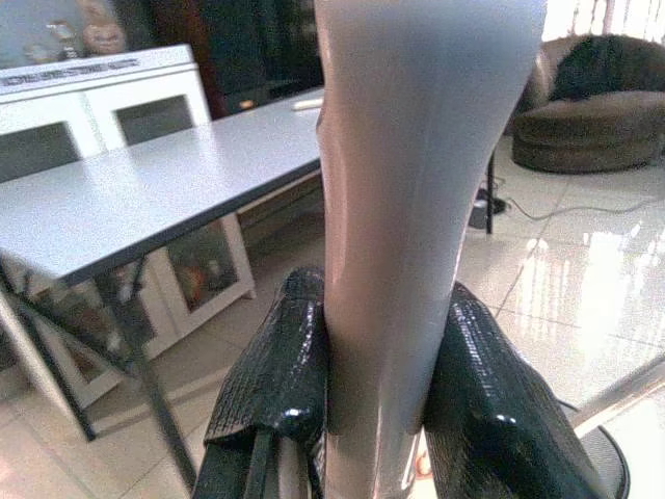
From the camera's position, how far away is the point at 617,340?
1098mm

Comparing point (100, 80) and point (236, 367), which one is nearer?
point (236, 367)

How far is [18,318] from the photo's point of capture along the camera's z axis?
992 millimetres

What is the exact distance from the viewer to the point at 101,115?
1.054 m

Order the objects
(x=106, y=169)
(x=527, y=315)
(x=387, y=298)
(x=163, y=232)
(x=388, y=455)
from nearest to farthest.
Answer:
(x=387, y=298) → (x=388, y=455) → (x=163, y=232) → (x=106, y=169) → (x=527, y=315)

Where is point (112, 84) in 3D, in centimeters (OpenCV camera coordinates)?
(-56.1, -41.8, 106.5)

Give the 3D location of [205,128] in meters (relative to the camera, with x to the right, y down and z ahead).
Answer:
(-0.352, -0.331, 1.148)

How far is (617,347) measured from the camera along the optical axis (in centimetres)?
107.7

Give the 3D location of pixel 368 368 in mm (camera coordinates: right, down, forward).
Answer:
(5, 19, 68)

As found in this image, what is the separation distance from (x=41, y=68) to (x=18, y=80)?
58 millimetres

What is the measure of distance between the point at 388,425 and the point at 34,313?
3.203 ft

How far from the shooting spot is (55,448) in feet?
3.401

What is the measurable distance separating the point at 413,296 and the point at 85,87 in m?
1.209

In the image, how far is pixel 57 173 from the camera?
0.895m

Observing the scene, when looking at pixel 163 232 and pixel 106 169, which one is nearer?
pixel 163 232

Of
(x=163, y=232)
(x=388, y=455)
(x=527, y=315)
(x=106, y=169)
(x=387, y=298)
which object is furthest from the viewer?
(x=527, y=315)

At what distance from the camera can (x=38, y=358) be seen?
1037 mm

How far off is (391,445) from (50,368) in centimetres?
117.2

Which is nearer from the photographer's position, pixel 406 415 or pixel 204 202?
pixel 406 415

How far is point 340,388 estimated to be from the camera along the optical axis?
72 mm

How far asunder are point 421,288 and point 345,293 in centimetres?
1.1

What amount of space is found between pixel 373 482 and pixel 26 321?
114.9 cm

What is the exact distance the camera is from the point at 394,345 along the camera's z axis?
65 mm
